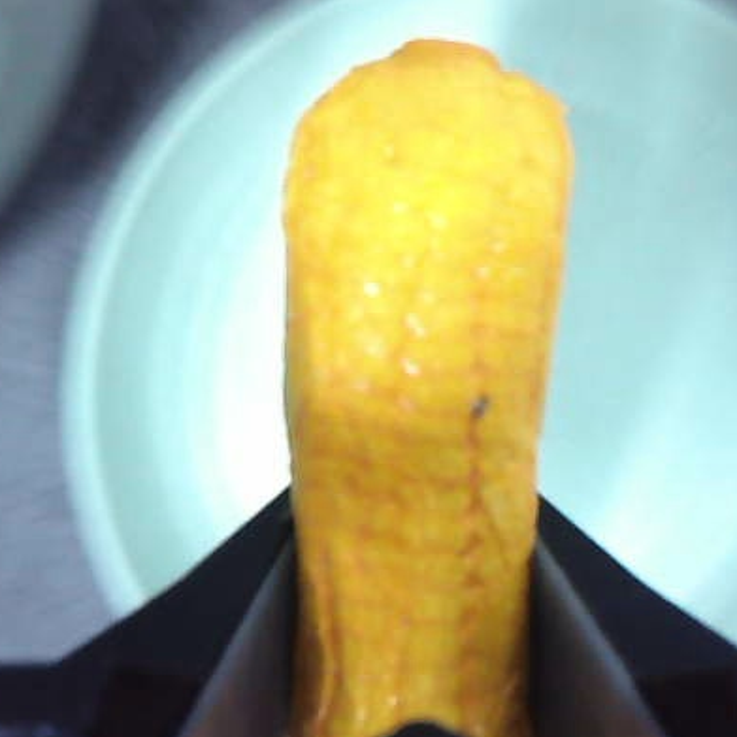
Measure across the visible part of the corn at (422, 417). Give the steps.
Real size ≈ 2.9 cm
Endpoints: (287, 417), (541, 417)
Size in pixels = 541 − 287 = 254 px
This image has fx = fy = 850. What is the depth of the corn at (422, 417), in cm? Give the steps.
Depth = focal length × real size / size in pixels = 850 × 2.9 / 254 = 9.7 cm
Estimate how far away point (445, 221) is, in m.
0.090
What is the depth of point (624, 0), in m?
0.195
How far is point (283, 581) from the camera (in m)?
0.104
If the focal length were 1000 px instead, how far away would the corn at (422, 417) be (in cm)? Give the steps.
Depth = focal length × real size / size in pixels = 1000 × 2.9 / 254 = 11.4 cm
